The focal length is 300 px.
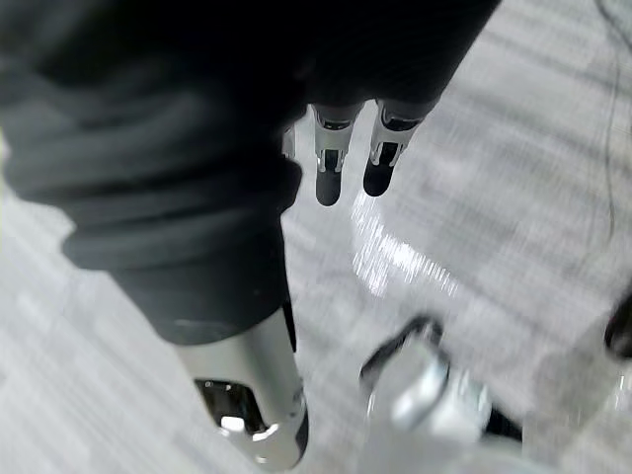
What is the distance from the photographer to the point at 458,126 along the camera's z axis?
0.563m

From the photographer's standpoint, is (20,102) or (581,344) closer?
(20,102)

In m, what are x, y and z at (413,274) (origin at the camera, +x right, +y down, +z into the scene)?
(0.195, 0.047, 0.551)

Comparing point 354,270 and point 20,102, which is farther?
point 354,270

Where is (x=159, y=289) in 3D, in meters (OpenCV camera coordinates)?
(-0.035, 0.010, 0.070)

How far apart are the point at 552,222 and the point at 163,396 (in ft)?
2.804

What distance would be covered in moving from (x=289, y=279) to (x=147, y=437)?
1.638 feet

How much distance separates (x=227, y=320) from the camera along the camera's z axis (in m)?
0.073

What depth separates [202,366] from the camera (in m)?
0.077

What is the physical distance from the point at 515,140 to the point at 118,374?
0.977 m

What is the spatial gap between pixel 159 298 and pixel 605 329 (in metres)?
0.696

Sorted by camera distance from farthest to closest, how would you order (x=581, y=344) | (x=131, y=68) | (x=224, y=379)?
(x=581, y=344)
(x=224, y=379)
(x=131, y=68)

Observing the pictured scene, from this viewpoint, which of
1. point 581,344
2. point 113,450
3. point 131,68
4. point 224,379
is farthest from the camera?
point 113,450

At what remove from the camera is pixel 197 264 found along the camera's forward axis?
0.063 m

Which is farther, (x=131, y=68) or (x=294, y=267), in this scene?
(x=294, y=267)

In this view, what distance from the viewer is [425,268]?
549 millimetres

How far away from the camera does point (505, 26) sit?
564 mm

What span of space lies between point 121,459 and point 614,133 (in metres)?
1.200

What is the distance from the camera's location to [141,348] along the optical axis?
698 millimetres

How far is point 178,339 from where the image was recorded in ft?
0.262

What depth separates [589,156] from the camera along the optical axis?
0.513 meters

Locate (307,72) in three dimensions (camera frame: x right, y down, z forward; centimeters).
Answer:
(0.0, -3.6, 6.2)

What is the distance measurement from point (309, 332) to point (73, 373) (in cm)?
62.7
